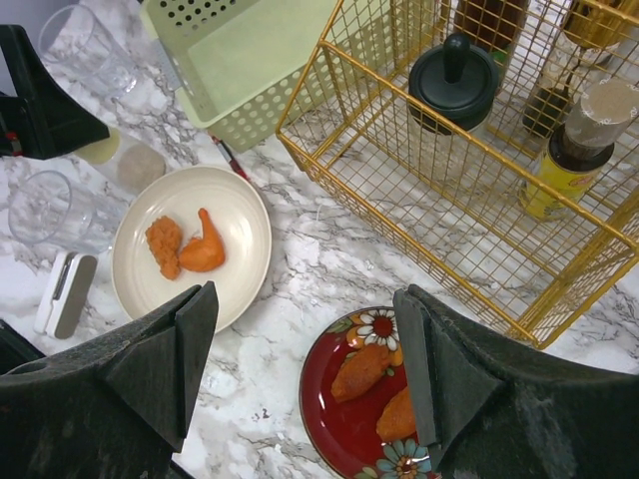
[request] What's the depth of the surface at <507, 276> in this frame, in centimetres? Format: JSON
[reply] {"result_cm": 37.0}
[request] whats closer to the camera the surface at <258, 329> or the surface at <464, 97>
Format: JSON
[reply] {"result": "surface at <464, 97>"}
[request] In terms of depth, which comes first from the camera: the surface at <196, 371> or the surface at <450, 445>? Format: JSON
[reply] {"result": "surface at <450, 445>"}
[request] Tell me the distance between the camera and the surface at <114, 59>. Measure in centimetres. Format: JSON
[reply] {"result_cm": 52.7}
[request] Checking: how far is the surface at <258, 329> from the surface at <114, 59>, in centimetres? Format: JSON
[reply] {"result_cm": 42.0}
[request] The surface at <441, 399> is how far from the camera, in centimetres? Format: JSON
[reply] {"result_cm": 9.9}
